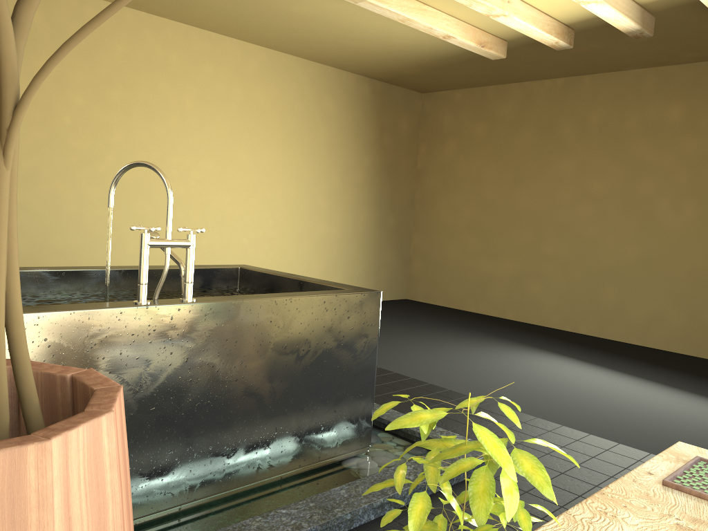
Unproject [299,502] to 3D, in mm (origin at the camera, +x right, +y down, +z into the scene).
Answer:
(-187, 849, 2109)

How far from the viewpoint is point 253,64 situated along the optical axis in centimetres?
605

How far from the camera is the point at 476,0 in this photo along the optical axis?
397cm

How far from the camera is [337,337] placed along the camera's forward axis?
254 cm

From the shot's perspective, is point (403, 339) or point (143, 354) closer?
point (143, 354)

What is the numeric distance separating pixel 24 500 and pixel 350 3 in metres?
4.82

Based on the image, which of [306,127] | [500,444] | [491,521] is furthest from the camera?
[306,127]

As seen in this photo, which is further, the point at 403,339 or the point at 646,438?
the point at 403,339

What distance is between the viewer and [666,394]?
419 cm

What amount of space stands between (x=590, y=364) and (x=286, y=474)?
132 inches

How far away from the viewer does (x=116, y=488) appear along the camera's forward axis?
0.33m

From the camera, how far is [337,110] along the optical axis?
22.5ft

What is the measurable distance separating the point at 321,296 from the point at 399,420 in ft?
6.21

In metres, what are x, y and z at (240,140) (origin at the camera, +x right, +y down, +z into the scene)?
(-1.11, -1.14, 6.03)

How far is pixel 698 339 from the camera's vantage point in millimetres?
5556

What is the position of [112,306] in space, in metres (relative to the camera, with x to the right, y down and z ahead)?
(-0.74, 0.15, 1.87)

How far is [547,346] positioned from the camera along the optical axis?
18.3 ft

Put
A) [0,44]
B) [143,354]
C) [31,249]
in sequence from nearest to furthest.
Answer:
[0,44], [143,354], [31,249]

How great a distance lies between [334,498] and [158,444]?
64 centimetres

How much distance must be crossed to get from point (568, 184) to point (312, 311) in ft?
15.7

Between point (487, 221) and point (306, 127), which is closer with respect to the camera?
point (306, 127)

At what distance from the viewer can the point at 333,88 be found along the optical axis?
6804 millimetres

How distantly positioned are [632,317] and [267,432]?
475 cm
